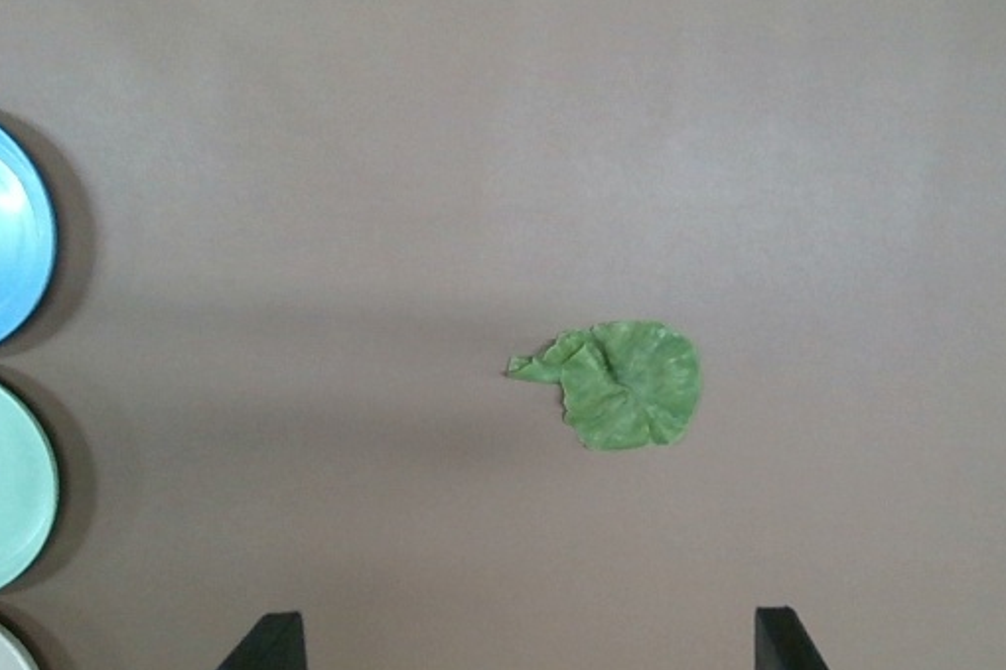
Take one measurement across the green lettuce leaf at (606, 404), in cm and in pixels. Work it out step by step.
Actual span ≈ 9.8 cm
Edge pixels: (599, 325), (610, 448)
Span in pixels = sqrt((610 - 599)^2 + (448 - 325)^2) = 123 px
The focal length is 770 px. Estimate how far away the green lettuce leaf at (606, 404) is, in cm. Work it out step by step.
Depth = focal length * actual span / span in pixels = 770 * 9.8 / 123 = 61.3 cm
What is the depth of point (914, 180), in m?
0.57
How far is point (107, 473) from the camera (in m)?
0.61
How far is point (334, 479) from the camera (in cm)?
61.1
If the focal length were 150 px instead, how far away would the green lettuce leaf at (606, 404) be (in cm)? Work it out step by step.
Depth = focal length * actual span / span in pixels = 150 * 9.8 / 123 = 12.0 cm
